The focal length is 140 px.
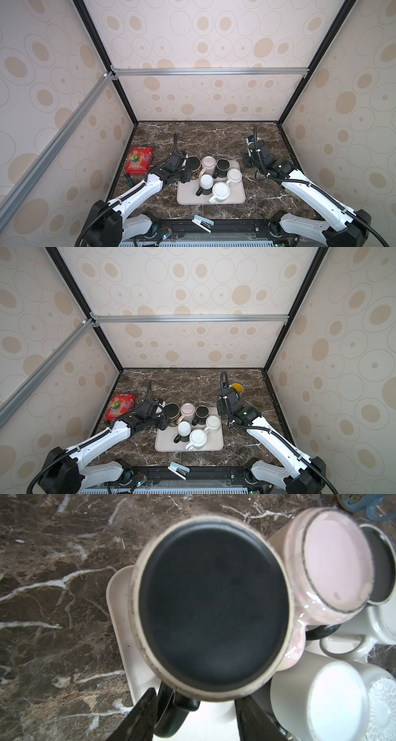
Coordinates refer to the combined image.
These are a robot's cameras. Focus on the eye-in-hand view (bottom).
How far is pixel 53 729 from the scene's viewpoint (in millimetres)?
146

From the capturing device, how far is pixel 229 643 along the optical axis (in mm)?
77

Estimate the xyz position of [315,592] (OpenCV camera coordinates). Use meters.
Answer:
(0.078, -0.016, 0.091)

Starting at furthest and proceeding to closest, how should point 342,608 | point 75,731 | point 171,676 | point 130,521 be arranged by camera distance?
point 130,521 > point 75,731 > point 342,608 > point 171,676

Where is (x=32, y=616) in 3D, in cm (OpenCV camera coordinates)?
(-17.6, -0.2, 14.9)

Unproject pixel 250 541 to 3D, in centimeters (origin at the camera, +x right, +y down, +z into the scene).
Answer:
(3.4, -4.4, 8.6)

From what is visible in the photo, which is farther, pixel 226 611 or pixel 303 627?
pixel 303 627

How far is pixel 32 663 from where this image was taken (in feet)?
0.48

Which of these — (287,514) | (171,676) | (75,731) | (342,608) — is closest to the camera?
(171,676)

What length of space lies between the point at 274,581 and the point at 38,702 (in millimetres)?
246

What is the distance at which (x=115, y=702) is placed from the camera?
0.528ft

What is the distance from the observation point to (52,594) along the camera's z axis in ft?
0.51

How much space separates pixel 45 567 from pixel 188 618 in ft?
0.63

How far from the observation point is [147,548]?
2.77 inches

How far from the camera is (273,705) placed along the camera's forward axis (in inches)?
4.91

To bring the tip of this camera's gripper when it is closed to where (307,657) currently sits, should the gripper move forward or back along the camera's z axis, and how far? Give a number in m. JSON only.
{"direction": "forward", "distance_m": 0.027}

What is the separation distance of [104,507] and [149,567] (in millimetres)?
177

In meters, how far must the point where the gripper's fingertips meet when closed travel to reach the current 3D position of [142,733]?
0.04

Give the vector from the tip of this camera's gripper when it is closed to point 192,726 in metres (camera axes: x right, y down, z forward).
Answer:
(-0.004, 0.080, 0.083)

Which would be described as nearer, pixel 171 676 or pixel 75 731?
pixel 171 676

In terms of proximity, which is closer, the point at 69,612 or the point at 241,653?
the point at 241,653

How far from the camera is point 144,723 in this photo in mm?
71

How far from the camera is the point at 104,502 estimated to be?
17.5cm

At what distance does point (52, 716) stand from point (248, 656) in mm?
210

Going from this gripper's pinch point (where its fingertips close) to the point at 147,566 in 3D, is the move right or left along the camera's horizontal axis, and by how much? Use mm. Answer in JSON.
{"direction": "left", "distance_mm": 24}

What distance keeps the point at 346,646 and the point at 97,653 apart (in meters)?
0.33

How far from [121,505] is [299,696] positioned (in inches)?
10.73
